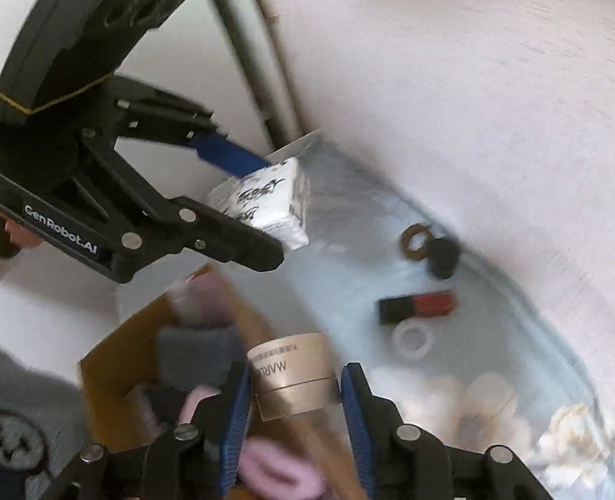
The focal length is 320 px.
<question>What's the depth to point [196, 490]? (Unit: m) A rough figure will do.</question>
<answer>Estimated at 0.06 meters.</answer>
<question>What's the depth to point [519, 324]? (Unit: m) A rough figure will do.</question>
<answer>Estimated at 0.28 meters.</answer>
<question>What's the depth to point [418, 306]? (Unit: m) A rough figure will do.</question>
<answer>Estimated at 0.31 meters.</answer>
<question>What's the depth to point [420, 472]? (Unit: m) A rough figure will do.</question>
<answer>Estimated at 0.06 meters.</answer>
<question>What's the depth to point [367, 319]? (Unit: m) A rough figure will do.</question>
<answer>Estimated at 0.33 meters.</answer>
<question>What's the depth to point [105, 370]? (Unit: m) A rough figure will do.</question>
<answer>Estimated at 0.27 meters.</answer>
